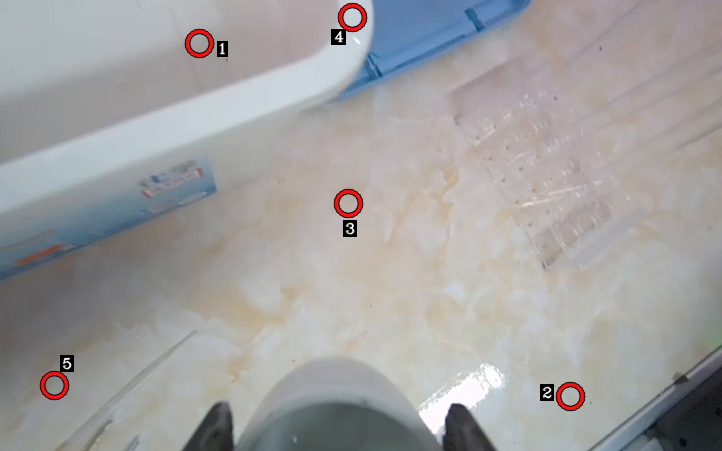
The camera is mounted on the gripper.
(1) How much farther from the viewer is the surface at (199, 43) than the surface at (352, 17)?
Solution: 157 mm
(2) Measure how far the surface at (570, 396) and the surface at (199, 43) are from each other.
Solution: 366 mm
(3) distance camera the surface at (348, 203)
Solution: 319 mm
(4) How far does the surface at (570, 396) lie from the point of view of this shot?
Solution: 338 mm
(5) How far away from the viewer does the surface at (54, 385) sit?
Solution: 257 mm
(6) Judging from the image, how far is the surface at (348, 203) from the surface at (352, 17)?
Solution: 179 mm
